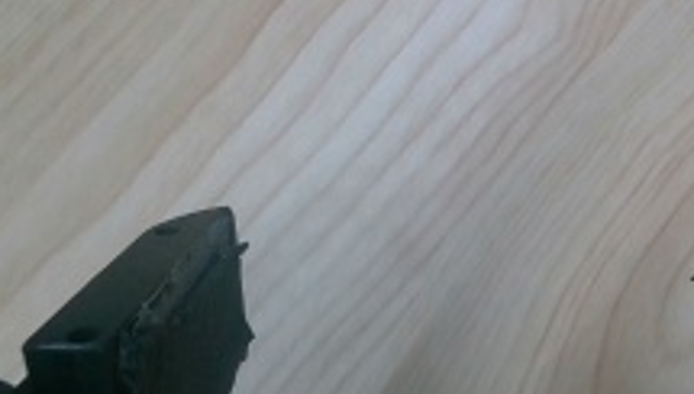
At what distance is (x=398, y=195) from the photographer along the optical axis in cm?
14.6

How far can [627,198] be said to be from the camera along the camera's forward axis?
5.29 inches

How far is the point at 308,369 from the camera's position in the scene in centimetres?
13.5

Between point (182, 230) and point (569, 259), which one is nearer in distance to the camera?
point (182, 230)

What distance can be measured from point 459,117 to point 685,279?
5.7 cm

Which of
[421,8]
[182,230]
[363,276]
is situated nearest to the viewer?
[182,230]

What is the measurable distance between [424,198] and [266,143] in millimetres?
38

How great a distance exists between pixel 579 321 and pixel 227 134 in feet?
0.283

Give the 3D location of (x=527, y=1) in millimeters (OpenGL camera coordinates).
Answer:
(41, 44, -159)

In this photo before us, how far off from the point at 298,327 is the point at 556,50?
0.081 m

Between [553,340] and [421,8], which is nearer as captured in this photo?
[553,340]

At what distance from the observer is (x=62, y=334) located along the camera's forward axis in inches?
2.87

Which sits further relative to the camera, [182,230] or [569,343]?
[569,343]

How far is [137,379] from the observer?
0.072m

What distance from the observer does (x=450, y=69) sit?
15.6 centimetres

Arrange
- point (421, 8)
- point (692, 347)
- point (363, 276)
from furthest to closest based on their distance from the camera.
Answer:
point (421, 8), point (363, 276), point (692, 347)

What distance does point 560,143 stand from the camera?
0.468 ft

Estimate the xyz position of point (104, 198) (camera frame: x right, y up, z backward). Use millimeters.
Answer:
(-52, -1, -162)

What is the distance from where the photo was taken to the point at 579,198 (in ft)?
0.448

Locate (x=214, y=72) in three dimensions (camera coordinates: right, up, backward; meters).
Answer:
(-0.030, 0.028, -0.170)

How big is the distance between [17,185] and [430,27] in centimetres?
10.0

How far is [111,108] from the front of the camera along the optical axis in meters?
0.172

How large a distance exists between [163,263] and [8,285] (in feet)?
0.286
